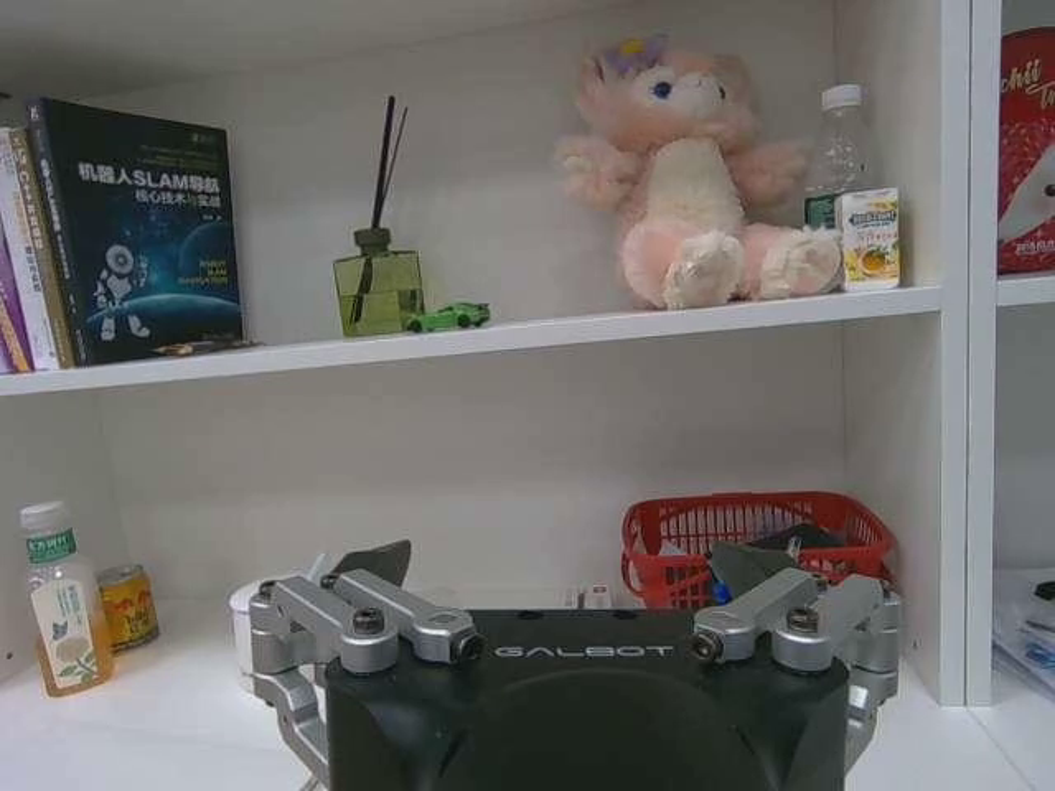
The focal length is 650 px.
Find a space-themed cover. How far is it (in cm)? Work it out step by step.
Position in the image: (137, 188)
Endpoints: (53, 232), (232, 213)
Apparent span = sqrt((232 - 53)**2 + (232 - 213)**2) = 180 px
True span ~ 7.4 cm
Distance from the camera = focal length * true span / apparent span = 650 * 7.4 / 180 = 26.7 cm
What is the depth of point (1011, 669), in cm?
22.3
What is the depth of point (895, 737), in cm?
19.8
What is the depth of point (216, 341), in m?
0.30
